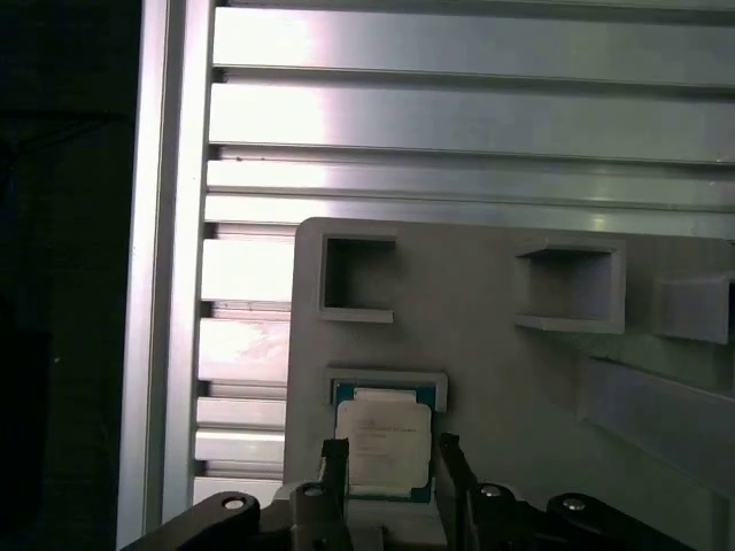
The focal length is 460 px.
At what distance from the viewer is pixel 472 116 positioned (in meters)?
0.232

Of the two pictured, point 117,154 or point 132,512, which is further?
point 117,154

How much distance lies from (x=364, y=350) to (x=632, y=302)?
5.27 inches

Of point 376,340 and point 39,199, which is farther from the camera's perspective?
point 39,199

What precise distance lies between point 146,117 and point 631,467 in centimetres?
29.9

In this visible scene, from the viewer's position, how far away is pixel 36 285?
3.505 ft

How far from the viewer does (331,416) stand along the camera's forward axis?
221 millimetres

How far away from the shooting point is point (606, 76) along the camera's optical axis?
23.2 cm

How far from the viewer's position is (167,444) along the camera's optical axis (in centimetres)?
22.8

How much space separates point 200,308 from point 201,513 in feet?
0.482

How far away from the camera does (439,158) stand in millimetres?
232

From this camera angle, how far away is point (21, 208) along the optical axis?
1.070 metres

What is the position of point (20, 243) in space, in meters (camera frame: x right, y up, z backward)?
(-0.819, 0.086, -1.070)

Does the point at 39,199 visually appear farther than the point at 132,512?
Yes

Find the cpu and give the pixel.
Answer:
(384, 451)

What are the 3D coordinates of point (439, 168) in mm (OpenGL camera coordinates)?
(38, 57, -232)

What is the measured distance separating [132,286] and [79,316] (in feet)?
3.311

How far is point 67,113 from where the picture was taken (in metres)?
1.043
